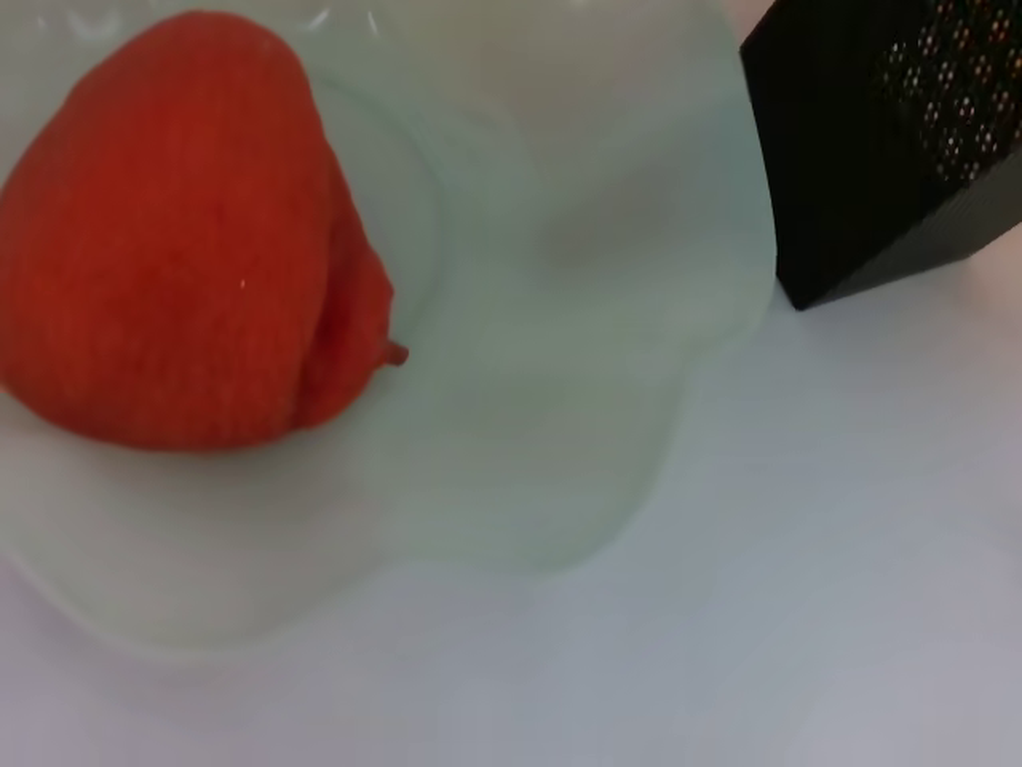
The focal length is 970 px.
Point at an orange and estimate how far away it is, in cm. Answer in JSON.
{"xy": [176, 240], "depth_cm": 16.2}
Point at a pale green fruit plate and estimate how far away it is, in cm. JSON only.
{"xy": [623, 304], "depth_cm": 22.4}
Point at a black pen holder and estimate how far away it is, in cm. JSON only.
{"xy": [879, 144], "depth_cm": 23.9}
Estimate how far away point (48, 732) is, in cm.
18.9
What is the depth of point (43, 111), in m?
0.231
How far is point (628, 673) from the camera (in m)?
0.227
